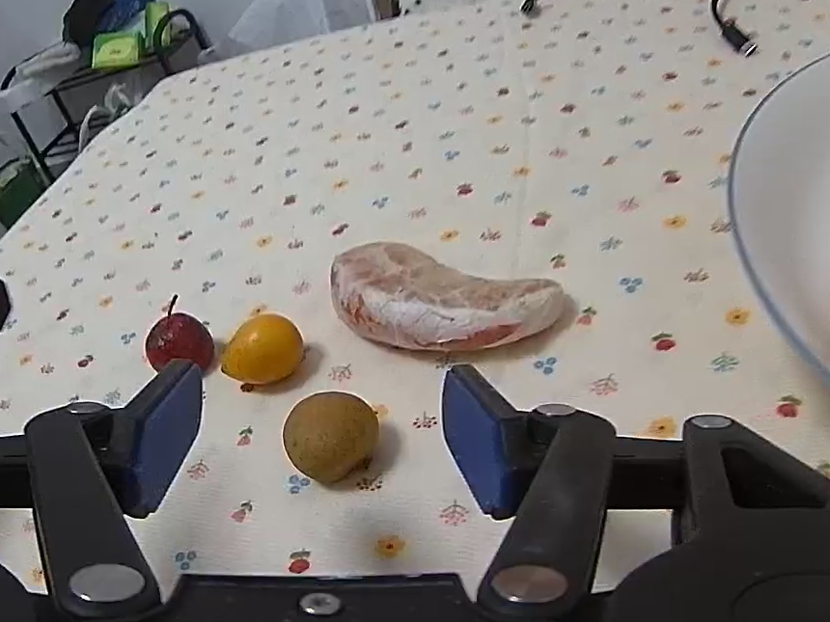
Prompt: I'd like the distance from the camera to the brown fruit at [328, 431]. Round it.
Response: 8 inches

Prompt: Quick check: width of the brown fruit at [328, 431]? Round it.
Response: 1 inch

